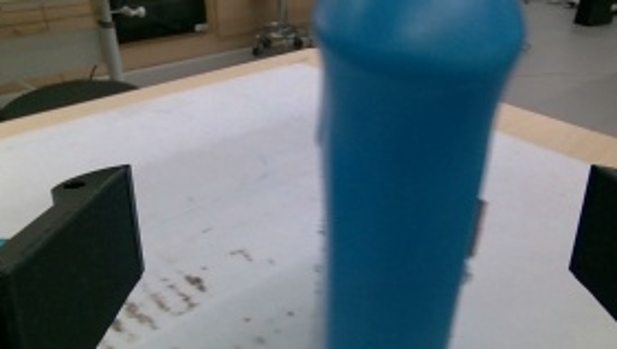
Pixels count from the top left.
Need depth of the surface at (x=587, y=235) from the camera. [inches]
~3.8 inches.
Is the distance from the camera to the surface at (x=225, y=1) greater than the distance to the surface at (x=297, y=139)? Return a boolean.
True
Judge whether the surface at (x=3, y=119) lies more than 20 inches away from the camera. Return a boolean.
True
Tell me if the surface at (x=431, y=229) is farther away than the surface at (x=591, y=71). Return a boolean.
False
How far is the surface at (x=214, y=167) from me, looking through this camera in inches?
~14.6 inches.
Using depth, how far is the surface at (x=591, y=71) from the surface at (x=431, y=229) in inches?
~122.3 inches.
